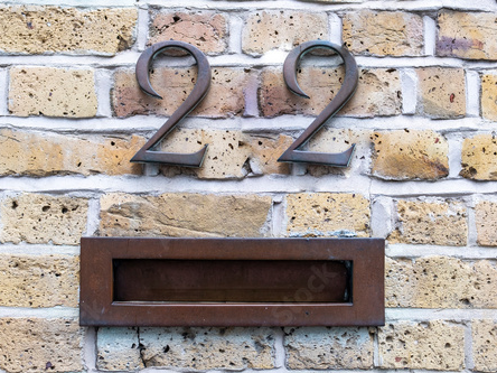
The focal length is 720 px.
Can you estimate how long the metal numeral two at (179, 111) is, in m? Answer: 0.148 m.
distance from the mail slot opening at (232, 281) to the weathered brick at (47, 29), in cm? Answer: That's roughly 38.5 cm.
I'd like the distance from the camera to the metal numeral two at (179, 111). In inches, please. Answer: Somewhere near 34.3 in.
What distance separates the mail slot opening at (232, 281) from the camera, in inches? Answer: The camera is 34.1 in from the mail slot opening at (232, 281).
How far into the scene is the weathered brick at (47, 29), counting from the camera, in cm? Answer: Roughly 89.0 cm from the viewpoint.
